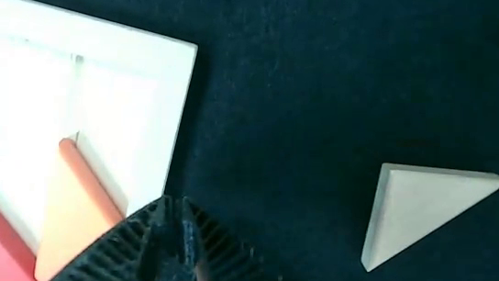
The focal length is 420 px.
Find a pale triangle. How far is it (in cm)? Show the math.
Pixel: (421, 207)
Endpoints: (395, 164), (435, 229)
Size in the image = sqrt((435 - 395)^2 + (229 - 164)^2) = 76 px
Real size ≈ 2.4 cm
Depth = focal length * real size / size in the image = 420 * 2.4 / 76 = 13.3 cm
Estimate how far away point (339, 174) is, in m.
0.134
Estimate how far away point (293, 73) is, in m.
0.125
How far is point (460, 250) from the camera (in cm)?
14.0
